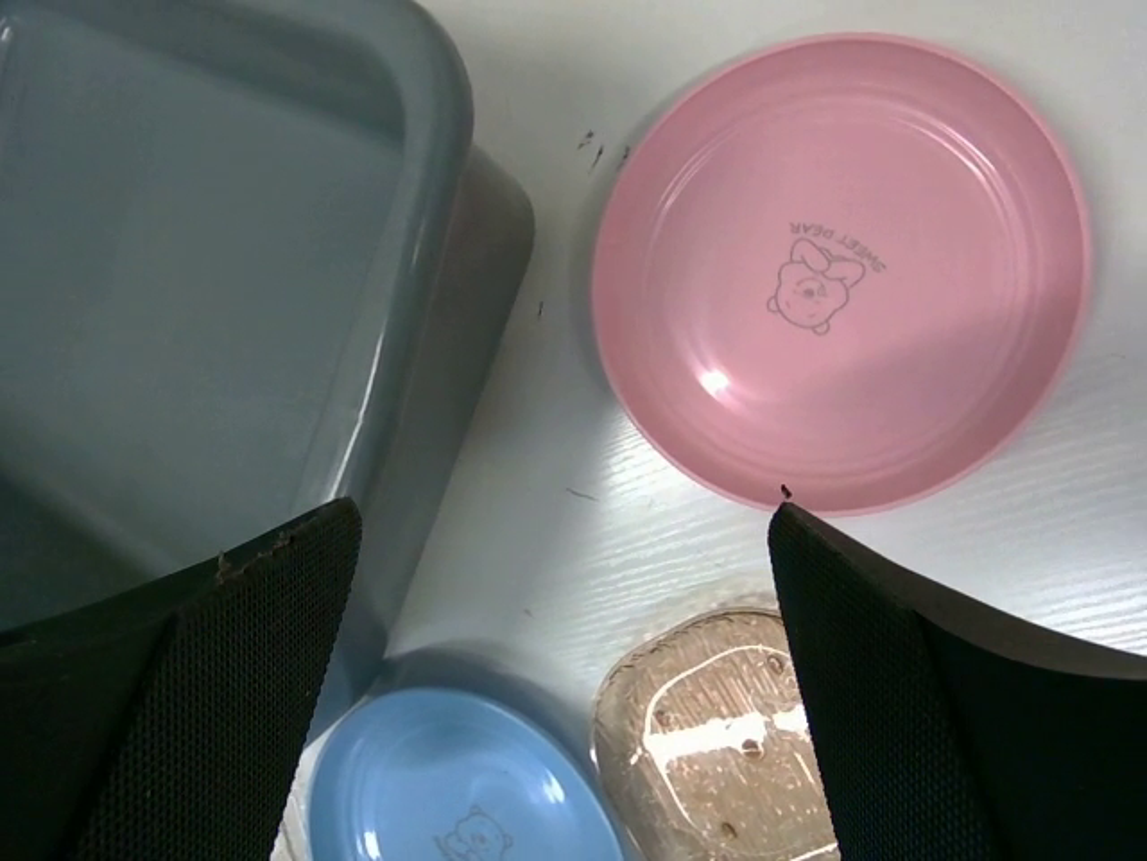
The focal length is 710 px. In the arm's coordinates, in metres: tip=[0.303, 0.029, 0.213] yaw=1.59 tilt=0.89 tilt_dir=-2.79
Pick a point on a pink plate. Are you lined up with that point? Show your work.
Pink plate: at (843, 260)
Going straight down, the gripper lands at: (729, 449)
Gap right in the image ≈ 0.048 m
Gap up in the image ≈ 0.084 m
Image right, in the arm's axes = (cos(yaw), sin(yaw)) = (cos(1.59), sin(1.59)) = (-0.019, 1.000)
Image up, in the arm's axes = (-sin(yaw), cos(yaw)) = (-1.000, -0.019)
Move = gap right × image right + gap up × image up = 0.048 × (-0.019, 1.000) + 0.084 × (-1.000, -0.019) = (-0.085, 0.046) m
Goal = tip + move = (0.303, 0.029) + (-0.085, 0.046) = (0.218, 0.075) m
Length of the move = √((-0.085)² + 0.046²) = 0.097 m
Lined up (within 0.02 m)? 0.097 ≥ 0.02, so no
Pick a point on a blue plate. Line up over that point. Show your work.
Blue plate: at (427, 775)
Going straight down, the gripper lands at: (729, 449)
Gap right in the image ≈ -0.171 m
Gap up in the image ≈ -0.194 m
Image right, in the arm's axes = (cos(yaw), sin(yaw)) = (cos(1.59), sin(1.59)) = (-0.019, 1.000)
Image up, in the arm's axes = (-sin(yaw), cos(yaw)) = (-1.000, -0.019)
Move = gap right × image right + gap up × image up = -0.171 × (-0.019, 1.000) + (-0.194) × (-1.000, -0.019) = (0.197, -0.167) m
Goal = tip + move = (0.303, 0.029) + (0.197, -0.167) = (0.500, -0.138) m
Length of the move = √(0.197² + (-0.167)²) = 0.258 m
Already lined up (within 0.02 m)? 0.258 ≥ 0.02, so no
